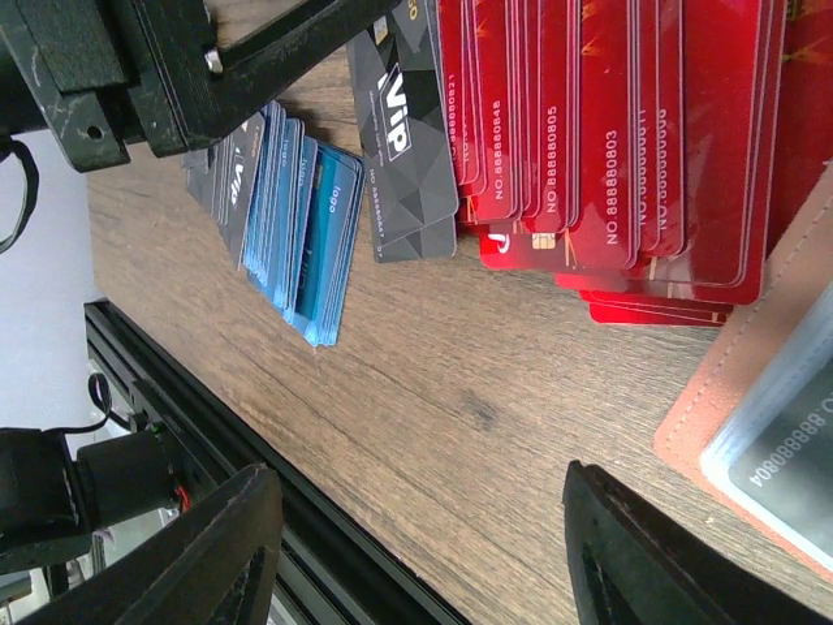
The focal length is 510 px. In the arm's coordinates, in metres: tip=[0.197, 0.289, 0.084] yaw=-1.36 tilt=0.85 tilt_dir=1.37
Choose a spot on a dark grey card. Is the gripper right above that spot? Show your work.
Dark grey card: pixel (785, 469)
Going straight down, the gripper lands at: (605, 409)
Gap right in the picture ≈ 0.045 m
Gap up in the picture ≈ 0.002 m
Picture right, in the arm's axes = (cos(yaw), sin(yaw)) = (cos(-1.36), sin(-1.36)) = (0.209, -0.978)
Picture up, in the arm's axes = (-sin(yaw), cos(yaw)) = (0.978, 0.209)
Move = gap right × picture right + gap up × picture up = 0.045 × (0.209, -0.978) + 0.002 × (0.978, 0.209) = (0.011, -0.044) m
Target = tip + move = (0.197, 0.289) + (0.011, -0.044) = (0.208, 0.245) m
Distance to move = √(0.011² + (-0.044)²) = 0.045 m
Lined up (within 0.02 m)? 0.045 ≥ 0.02, so no
